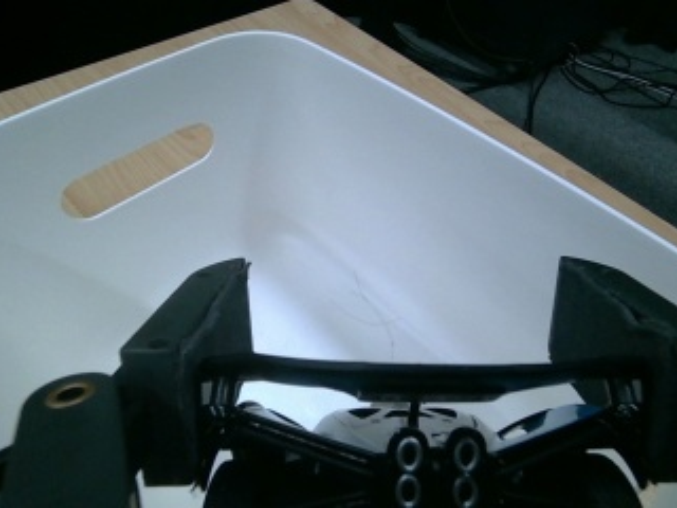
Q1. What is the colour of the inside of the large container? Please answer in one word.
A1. White

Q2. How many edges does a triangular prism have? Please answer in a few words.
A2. Nine edges

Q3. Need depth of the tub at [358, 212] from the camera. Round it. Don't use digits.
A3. eleven inches

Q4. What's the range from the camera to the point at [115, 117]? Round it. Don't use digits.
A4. eight inches

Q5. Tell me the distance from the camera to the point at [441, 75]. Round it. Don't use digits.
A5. sixty-eight inches

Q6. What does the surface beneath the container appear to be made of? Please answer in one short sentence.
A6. The surface appears to be made of light-coloured wood or a wood-effect laminate.

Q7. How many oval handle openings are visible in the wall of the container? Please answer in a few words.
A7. One opening

